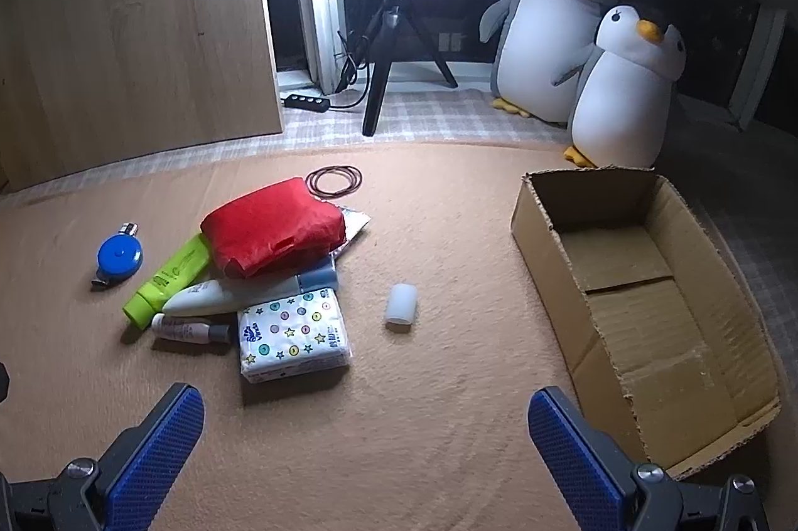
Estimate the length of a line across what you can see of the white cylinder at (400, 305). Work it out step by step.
True span ≈ 3.2 cm
Opposite edges: (398, 324), (404, 283)
Apparent span = sqrt((404 - 398)^2 + (324 - 283)^2) = 41 px
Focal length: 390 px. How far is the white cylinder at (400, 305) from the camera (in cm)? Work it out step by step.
Distance from the camera = focal length * true span / apparent span = 390 * 3.2 / 41 = 30.4 cm
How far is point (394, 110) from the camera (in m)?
0.488
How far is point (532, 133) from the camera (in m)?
0.444
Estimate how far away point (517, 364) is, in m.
0.263
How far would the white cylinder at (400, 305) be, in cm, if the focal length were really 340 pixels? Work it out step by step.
Distance from the camera = focal length * true span / apparent span = 340 * 3.2 / 41 = 26.5 cm
